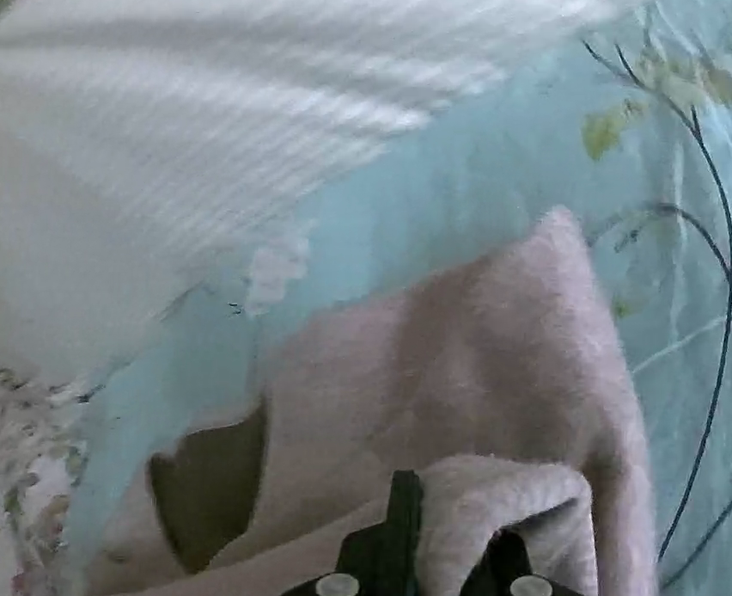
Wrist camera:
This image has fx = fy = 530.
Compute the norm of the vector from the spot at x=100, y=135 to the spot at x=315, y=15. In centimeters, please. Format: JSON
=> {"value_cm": 16.8}
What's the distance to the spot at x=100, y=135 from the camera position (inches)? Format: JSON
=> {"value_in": 12.4}
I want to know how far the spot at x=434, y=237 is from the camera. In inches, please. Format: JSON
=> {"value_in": 9.1}
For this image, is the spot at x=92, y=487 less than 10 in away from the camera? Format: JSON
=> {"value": false}
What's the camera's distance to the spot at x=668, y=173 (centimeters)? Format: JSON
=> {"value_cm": 14.3}
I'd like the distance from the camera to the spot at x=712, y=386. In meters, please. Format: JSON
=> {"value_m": 0.106}
